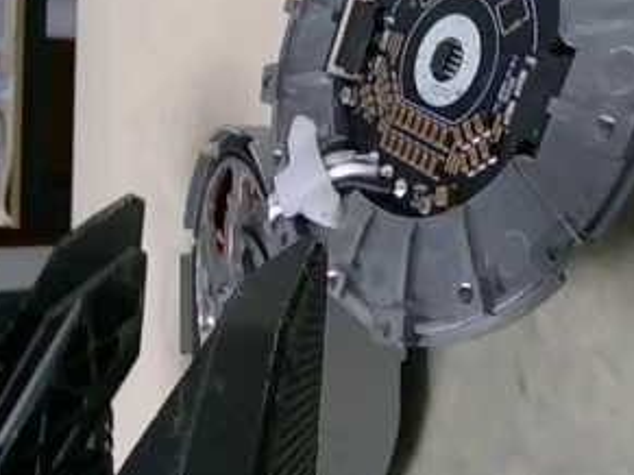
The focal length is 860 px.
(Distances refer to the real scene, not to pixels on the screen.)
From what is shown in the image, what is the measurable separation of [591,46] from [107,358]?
6.76 inches

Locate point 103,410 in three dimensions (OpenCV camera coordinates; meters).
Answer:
(-0.059, 0.047, 0.252)

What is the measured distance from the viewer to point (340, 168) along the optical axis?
0.145 metres

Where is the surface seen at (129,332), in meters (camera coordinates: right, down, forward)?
(-0.050, 0.025, 0.242)

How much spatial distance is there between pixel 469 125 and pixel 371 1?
0.034 metres

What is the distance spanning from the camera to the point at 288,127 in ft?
0.528

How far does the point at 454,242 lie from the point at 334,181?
0.095ft

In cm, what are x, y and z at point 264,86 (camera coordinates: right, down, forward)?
(-1.0, -3.1, 17.5)

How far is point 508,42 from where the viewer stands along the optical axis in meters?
0.119

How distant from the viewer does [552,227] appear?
0.109 metres

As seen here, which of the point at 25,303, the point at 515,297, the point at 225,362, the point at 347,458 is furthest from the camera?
the point at 25,303

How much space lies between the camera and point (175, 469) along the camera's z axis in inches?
2.71

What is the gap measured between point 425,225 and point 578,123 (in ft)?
0.108

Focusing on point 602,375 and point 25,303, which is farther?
point 25,303

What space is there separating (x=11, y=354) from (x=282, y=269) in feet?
0.665

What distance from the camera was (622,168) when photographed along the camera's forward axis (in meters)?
0.100

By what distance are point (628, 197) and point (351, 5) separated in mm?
67

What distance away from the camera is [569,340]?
0.121 meters

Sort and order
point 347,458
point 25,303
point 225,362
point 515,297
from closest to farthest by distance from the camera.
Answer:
1. point 225,362
2. point 515,297
3. point 347,458
4. point 25,303

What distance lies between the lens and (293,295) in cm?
8.7

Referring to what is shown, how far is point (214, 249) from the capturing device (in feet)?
0.724

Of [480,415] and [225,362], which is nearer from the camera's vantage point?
[225,362]

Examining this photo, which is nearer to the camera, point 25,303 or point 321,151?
point 321,151
